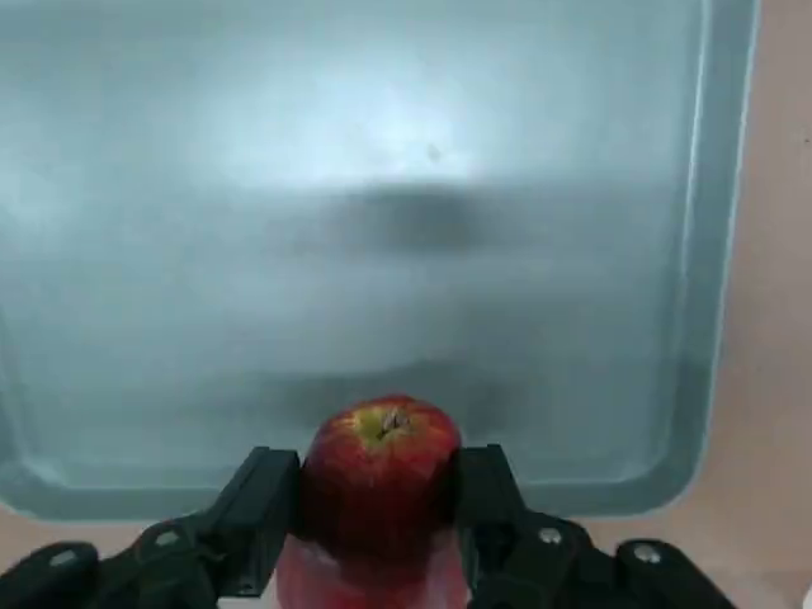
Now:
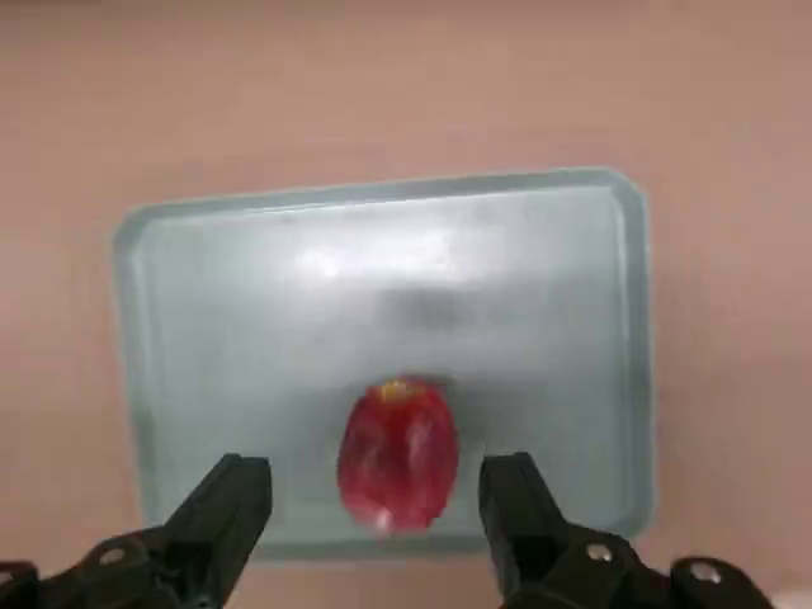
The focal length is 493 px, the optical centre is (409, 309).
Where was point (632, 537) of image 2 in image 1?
[657, 504]
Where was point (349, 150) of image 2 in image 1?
out of view
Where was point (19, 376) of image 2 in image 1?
out of view
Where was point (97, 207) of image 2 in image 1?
out of view
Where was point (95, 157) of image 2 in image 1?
out of view
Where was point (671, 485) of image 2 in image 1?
[721, 439]
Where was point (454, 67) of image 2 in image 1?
out of view
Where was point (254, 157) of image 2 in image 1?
out of view
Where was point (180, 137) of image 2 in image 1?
out of view
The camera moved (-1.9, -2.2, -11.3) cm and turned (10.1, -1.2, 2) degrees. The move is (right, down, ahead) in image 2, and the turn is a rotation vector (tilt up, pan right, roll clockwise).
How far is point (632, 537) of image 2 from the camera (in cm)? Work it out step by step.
In image 1: (657, 504)
Lens distortion: small
Corrected for the turn = (657, 504) rotated by (-10.1, 1.2, -2) degrees = (703, 606)
Parallax in x = 703 - 632 = 71 px
Pixels from centre = 703 - 409 = 294 px
Depth = (focal length × move right - pixels from centre × move ahead) / parallax = (493 × (-1.9) - 294 × (-11.3)) / 71 = (-936.7 - (-3322.2)) / 71 = 2385.5 / 71 = 33.6 cm
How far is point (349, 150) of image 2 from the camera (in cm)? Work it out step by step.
In image 1: out of view, so can't triangulate
Depth ≈ 32.3 cm
